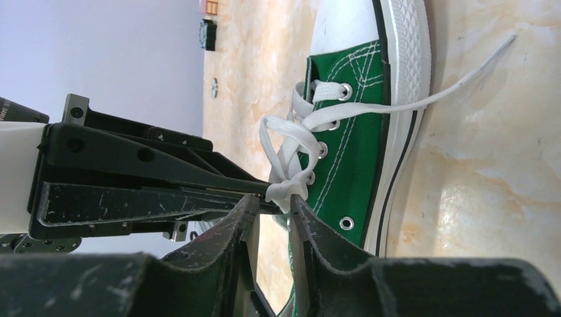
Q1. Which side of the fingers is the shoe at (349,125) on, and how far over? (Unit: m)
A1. With respect to the gripper tips, the lateral displacement of the shoe at (349,125) is 0.042 m to the right.

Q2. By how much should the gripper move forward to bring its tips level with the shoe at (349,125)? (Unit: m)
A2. The approach-axis offset between the TCP and the shoe at (349,125) is 0.035 m.

